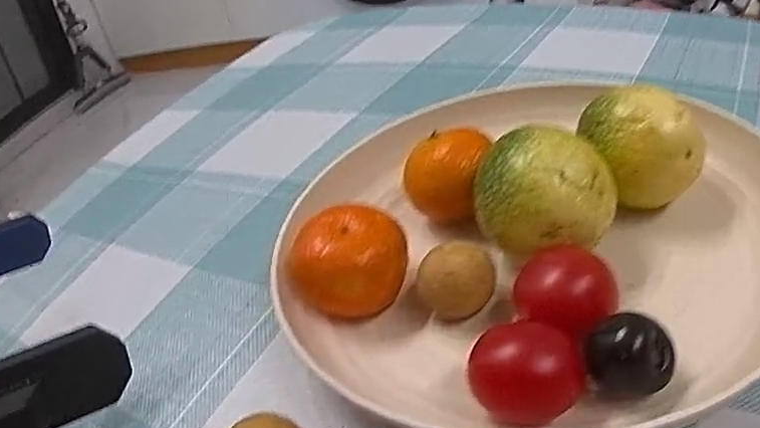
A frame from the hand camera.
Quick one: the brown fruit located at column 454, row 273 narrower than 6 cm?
Yes
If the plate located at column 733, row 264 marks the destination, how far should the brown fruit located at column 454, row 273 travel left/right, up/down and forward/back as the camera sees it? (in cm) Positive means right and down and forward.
+10.6, -0.5, +1.0
